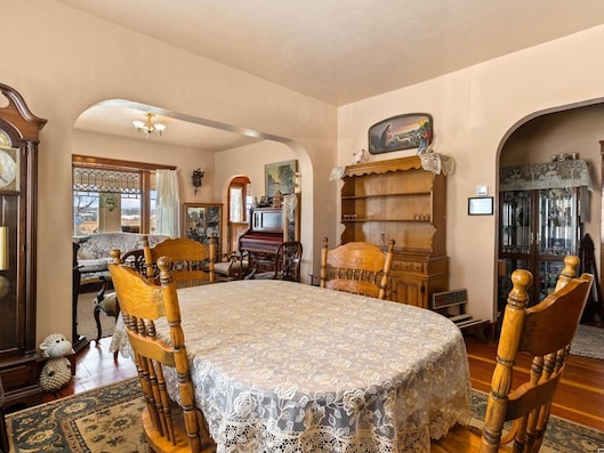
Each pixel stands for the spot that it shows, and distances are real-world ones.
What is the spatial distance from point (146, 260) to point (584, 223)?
16.3 feet

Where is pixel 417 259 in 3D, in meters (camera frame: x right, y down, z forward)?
(1.20, 0.34, 3.52)

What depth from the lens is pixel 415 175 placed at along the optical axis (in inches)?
154

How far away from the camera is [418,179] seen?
3894mm

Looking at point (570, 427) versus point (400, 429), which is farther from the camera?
point (570, 427)

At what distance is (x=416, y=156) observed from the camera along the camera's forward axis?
3.61m

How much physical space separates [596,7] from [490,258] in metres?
2.21

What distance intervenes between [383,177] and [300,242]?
4.52ft

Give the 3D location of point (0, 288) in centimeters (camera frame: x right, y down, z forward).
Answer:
(-194, 39, 220)

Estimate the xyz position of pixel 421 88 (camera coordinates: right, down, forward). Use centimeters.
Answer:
(139, -161, 389)

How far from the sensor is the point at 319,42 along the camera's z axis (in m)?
3.01

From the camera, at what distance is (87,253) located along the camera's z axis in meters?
5.92

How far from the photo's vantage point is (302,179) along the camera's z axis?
15.4 feet

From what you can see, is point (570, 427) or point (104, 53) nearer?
point (570, 427)

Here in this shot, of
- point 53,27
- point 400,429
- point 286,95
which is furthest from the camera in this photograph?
point 286,95

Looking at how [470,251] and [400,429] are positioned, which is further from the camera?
[470,251]

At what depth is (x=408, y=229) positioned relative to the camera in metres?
4.02

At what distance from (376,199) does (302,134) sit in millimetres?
1269

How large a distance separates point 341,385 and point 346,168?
12.0ft

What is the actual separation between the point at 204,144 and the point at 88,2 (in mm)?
4426

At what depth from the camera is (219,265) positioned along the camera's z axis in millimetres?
6299

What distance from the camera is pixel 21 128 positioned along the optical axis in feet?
7.11

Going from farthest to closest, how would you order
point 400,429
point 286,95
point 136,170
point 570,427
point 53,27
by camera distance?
point 136,170 > point 286,95 > point 53,27 > point 570,427 > point 400,429
